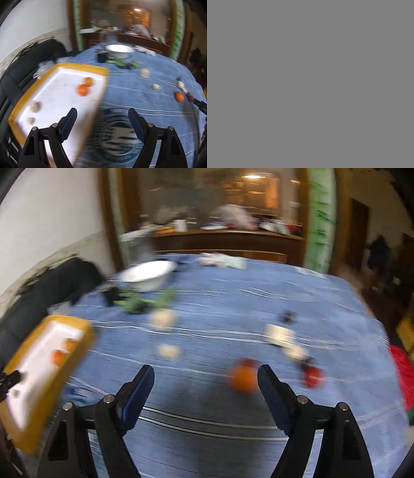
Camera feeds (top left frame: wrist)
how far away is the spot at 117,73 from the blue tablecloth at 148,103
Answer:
about 15.2 cm
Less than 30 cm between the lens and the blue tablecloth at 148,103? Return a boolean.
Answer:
true
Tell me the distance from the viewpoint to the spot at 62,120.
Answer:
about 7.6 cm
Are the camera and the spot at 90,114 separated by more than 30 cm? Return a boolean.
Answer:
false
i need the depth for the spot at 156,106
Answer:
about 18.2 cm
